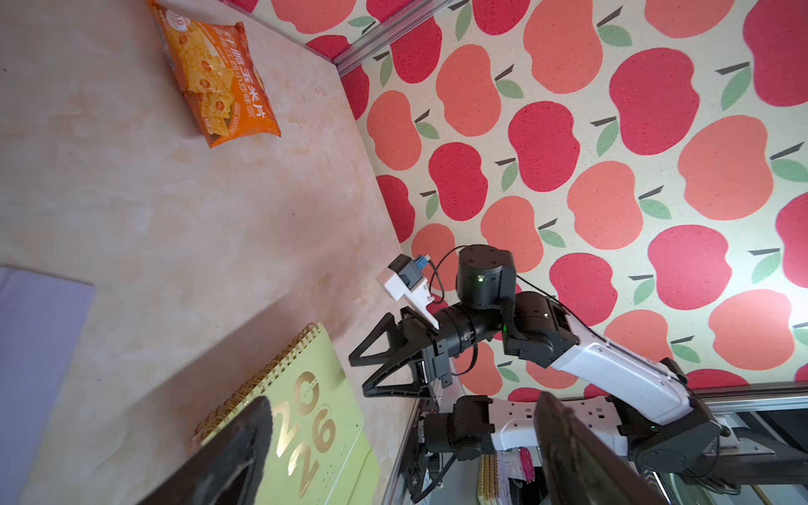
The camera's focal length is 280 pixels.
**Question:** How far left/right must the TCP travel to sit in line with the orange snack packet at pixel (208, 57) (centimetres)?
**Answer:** For the orange snack packet at pixel (208, 57): 19.6 cm left.

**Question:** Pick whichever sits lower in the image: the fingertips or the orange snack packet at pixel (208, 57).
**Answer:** In the image, the fingertips appear lower than the orange snack packet at pixel (208, 57).

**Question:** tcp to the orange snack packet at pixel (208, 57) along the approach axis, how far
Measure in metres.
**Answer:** It's 0.282 m.

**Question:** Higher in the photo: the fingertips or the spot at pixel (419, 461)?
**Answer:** In the photo, the fingertips appear higher than the spot at pixel (419, 461).

